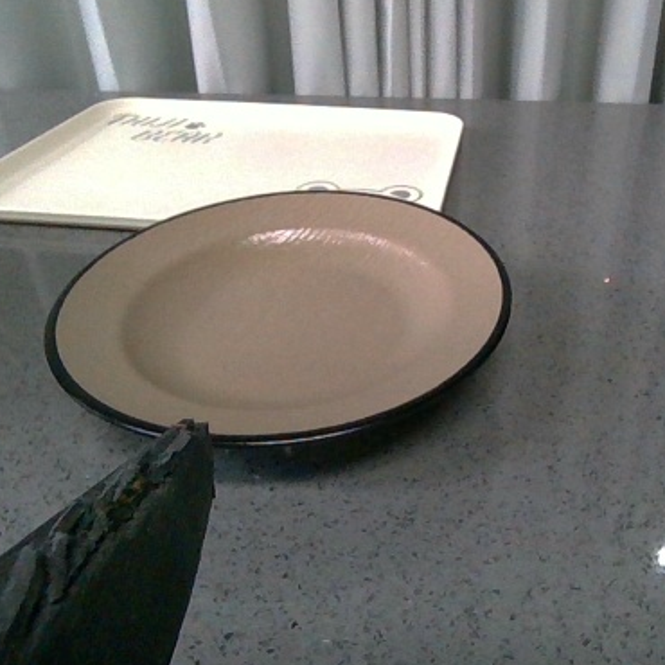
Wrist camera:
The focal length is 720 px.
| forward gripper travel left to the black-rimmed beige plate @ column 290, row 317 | 25 cm |
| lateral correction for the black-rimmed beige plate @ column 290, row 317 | left |
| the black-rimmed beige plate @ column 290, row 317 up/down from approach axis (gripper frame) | 14 cm down |
